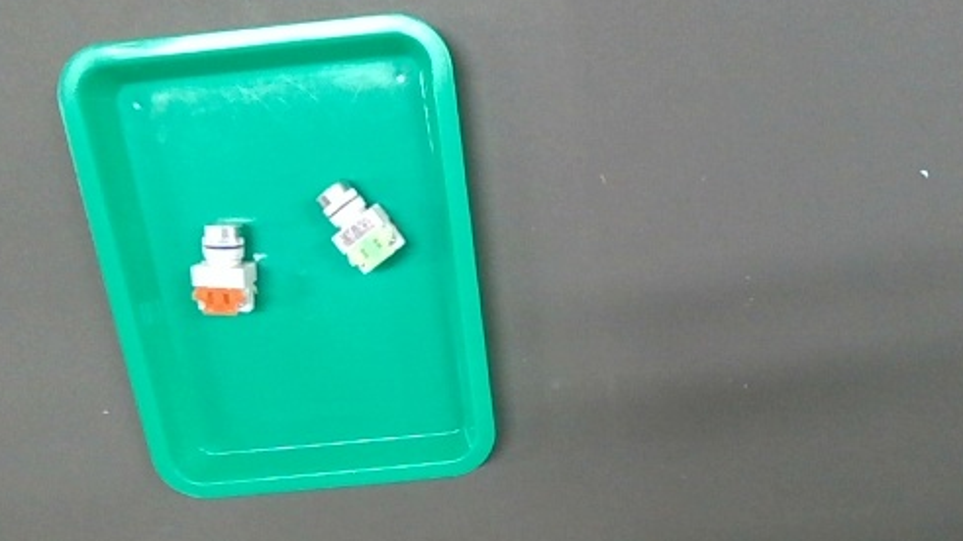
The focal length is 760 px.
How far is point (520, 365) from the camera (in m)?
0.589
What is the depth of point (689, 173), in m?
0.548
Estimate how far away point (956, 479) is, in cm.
62.3
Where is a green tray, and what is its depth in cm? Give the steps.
Location: (352, 383)
Edges: (250, 29), (303, 489)
Apparent size = √((303 - 250)² + (489 - 29)²) = 463 px
Actual size ≈ 33.3 cm
Depth = focal length · actual size / apparent size = 760 · 33.3 / 463 = 54.7 cm
